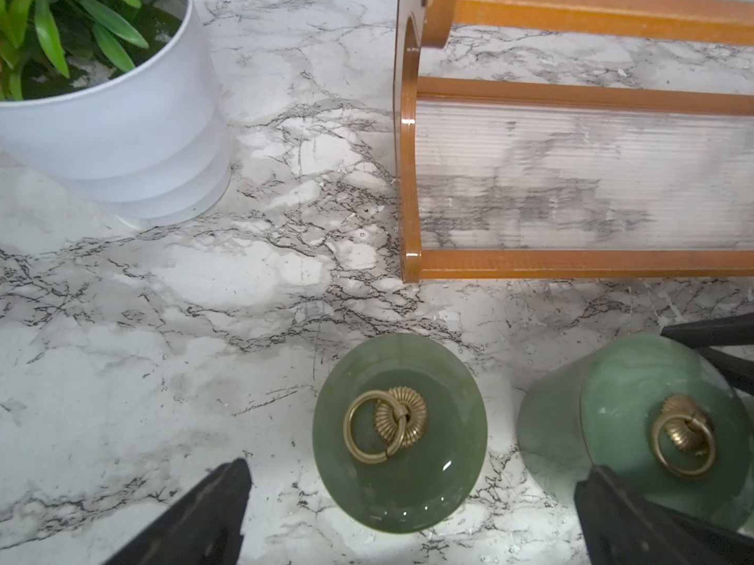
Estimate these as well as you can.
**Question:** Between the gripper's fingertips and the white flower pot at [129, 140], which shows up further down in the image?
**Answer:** the gripper's fingertips

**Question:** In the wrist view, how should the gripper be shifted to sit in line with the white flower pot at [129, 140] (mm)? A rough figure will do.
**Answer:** 146 to the left; 66 up

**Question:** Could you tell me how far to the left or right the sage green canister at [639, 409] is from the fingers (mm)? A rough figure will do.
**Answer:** 86 to the right

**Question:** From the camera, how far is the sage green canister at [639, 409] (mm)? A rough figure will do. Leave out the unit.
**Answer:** 131

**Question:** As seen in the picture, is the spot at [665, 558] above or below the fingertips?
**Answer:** below

